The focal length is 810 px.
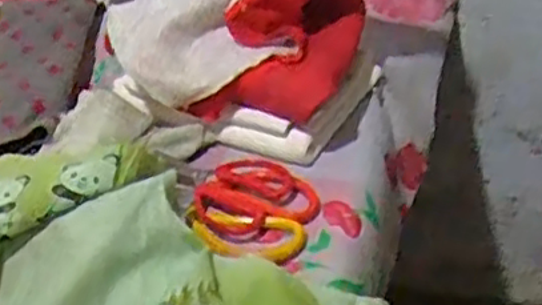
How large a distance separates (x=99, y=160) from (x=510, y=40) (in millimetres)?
556

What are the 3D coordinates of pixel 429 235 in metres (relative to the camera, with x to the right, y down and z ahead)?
(0.229, 0.119, 1.196)

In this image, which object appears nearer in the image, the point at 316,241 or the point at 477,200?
the point at 316,241

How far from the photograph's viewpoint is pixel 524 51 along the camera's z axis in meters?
0.992

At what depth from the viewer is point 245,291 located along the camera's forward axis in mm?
637

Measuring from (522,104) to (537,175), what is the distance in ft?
0.443

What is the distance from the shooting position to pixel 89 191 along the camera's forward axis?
2.111 ft

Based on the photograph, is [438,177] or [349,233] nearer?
[349,233]

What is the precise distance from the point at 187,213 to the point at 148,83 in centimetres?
13.4

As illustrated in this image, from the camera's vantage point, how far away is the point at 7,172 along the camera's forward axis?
0.662m

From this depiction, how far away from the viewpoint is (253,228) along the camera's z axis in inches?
28.28

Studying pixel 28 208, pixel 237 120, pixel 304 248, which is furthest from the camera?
pixel 237 120

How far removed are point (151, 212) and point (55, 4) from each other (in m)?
0.419

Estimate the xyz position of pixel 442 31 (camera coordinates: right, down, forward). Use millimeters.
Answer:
(205, -145, 981)

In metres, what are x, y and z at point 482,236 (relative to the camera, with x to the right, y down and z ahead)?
(0.307, 0.122, 1.208)

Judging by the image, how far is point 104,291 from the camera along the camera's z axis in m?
0.630

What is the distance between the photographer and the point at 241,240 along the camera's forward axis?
71.3cm

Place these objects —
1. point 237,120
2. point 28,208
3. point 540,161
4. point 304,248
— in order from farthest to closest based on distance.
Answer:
1. point 540,161
2. point 237,120
3. point 304,248
4. point 28,208

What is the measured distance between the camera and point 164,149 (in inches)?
31.59

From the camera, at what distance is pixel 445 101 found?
105.1 cm

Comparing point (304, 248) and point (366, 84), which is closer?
point (304, 248)

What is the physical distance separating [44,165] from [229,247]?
0.563ft

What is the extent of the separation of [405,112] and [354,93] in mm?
69
